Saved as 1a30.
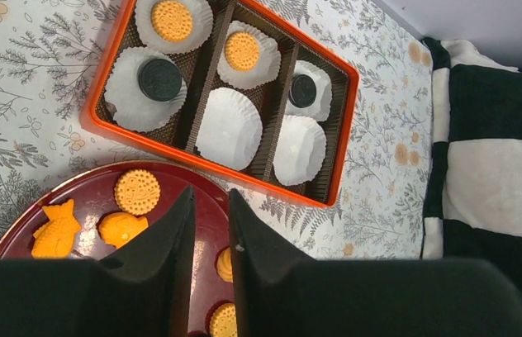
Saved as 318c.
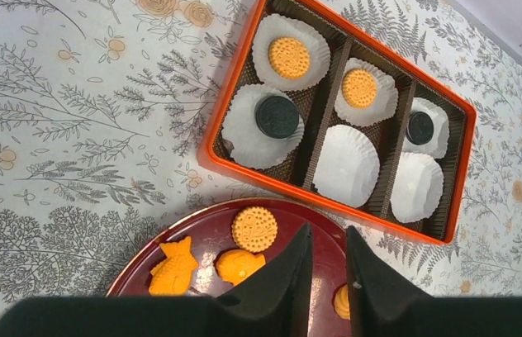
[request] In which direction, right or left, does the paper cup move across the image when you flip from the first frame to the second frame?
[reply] Right.
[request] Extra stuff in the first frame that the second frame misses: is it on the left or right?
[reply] Right.
